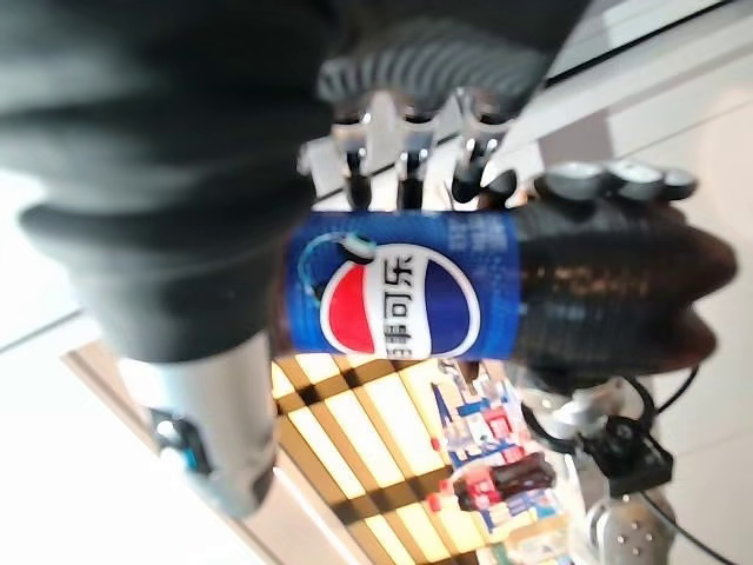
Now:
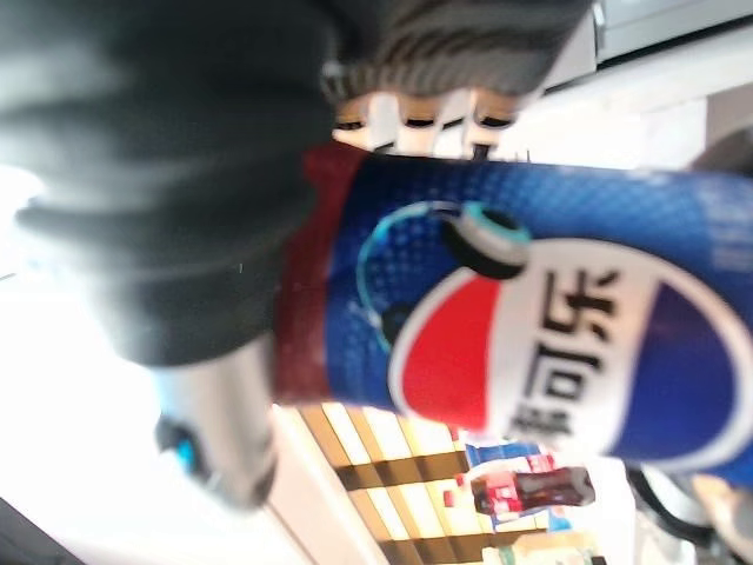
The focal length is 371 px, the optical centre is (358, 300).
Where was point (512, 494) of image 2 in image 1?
[490, 487]
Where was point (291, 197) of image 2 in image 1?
on the gripper
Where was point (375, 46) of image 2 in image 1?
on the gripper
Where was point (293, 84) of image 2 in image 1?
on the gripper
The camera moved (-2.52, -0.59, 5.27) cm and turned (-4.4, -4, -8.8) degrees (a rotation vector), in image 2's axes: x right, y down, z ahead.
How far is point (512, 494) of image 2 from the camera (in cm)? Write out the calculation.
Match in image 1: (490, 487)
Lens distortion: small
With the camera's turn undone = (490, 487) rotated by (4.4, 4, 8.8) degrees = (486, 476)
Shift in x = 486 - 512 = -26 px
Pixels from centre = 486 - 358 = 128 px
Depth = (focal length * move right - pixels from centre * move ahead) / shift = (371 * (-2.52) - 128 * 5.27) / (-26) = (-934.92 - 674.56) / (-26) = -1609.48 / (-26) = 61.9 cm
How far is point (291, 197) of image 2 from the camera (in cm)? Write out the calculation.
Match in image 1: it moves with the camera, so can't triangulate
Depth ≈ 6.1 cm
